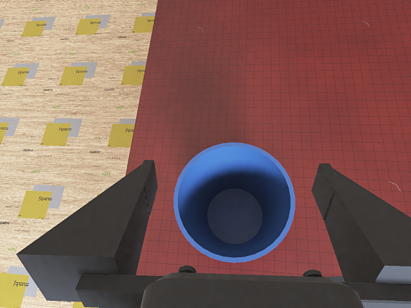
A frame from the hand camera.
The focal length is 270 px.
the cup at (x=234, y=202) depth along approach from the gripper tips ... 0.089 m.
